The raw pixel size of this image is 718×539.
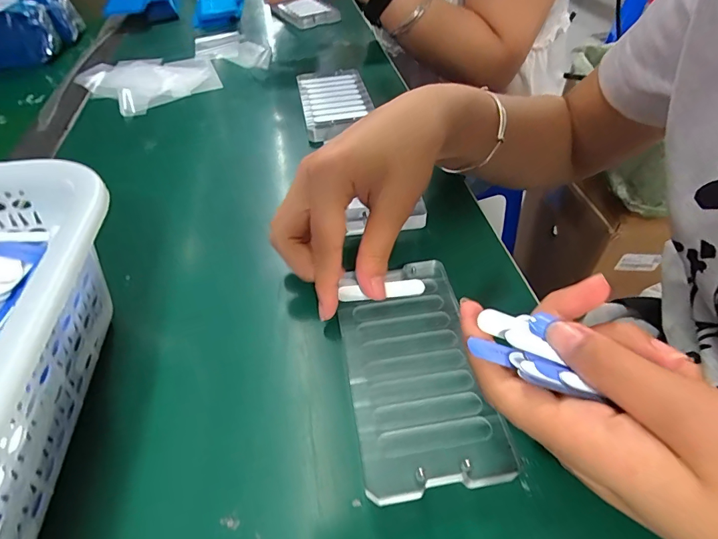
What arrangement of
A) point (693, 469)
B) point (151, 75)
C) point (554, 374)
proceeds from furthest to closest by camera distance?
point (151, 75)
point (554, 374)
point (693, 469)

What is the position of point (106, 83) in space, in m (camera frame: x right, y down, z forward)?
(-0.291, -0.214, 0.456)

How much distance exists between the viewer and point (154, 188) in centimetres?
35.1

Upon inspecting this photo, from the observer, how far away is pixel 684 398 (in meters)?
0.12

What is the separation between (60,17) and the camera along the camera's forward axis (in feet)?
1.76

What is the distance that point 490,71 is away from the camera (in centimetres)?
50.2

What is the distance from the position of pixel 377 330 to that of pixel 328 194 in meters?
0.08

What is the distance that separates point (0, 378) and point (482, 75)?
54.4cm

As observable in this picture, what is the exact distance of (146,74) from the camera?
468 mm

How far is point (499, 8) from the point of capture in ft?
1.59

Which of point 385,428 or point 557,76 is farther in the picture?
point 557,76

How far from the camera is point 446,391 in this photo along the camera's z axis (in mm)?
191

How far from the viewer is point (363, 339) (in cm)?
21.3

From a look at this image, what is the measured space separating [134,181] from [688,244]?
408 millimetres

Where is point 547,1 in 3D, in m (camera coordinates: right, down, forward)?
(0.230, -0.327, 0.483)

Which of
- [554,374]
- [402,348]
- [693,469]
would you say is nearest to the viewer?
[693,469]

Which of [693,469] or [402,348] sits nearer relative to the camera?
[693,469]

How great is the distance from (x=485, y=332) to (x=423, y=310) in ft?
0.18

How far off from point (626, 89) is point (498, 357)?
0.793 feet

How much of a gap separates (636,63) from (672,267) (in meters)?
0.15

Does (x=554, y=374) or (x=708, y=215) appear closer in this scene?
(x=554, y=374)

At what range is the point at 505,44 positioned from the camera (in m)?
0.49

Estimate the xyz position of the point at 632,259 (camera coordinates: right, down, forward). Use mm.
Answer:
(499, -19, 721)
